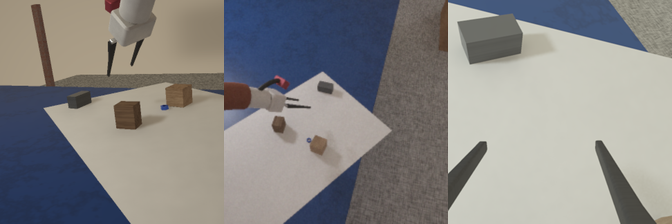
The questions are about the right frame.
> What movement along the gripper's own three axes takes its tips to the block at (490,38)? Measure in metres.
Left: 0.062 m; up: 0.061 m; forward: 0.139 m
